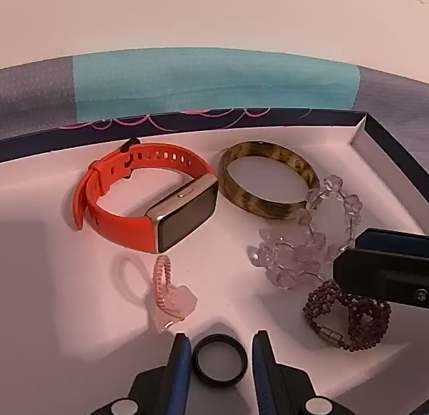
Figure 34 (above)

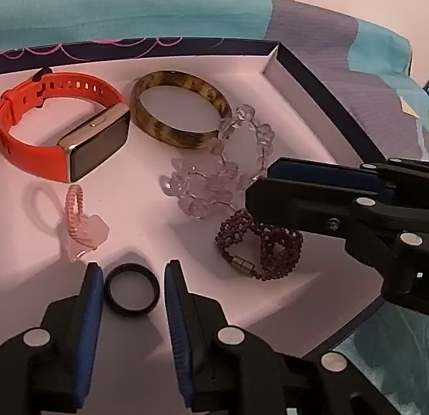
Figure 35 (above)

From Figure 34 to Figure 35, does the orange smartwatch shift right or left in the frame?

left

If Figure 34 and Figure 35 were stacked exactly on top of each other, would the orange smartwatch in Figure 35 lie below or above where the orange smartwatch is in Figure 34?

above

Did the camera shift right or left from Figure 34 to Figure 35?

right

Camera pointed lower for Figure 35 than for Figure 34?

yes

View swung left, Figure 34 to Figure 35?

no

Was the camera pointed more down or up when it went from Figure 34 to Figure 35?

down

